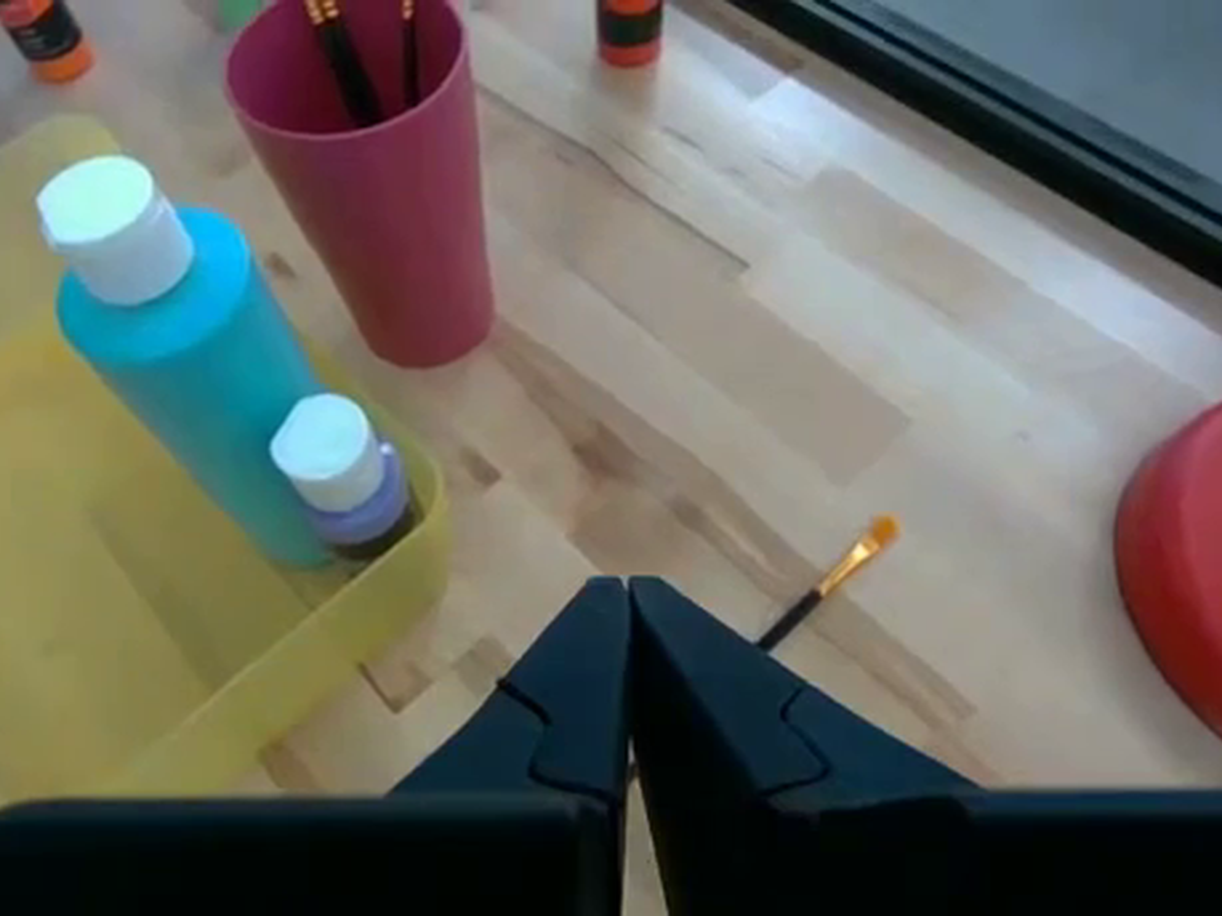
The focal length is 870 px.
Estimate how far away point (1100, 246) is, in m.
0.37
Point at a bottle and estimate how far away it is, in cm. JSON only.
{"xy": [171, 318], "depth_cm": 20.3}
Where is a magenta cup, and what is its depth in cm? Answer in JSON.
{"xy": [379, 185], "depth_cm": 26.4}
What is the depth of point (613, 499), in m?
0.33
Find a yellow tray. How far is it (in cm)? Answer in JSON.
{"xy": [35, 637], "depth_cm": 31.8}
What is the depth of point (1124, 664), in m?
0.29
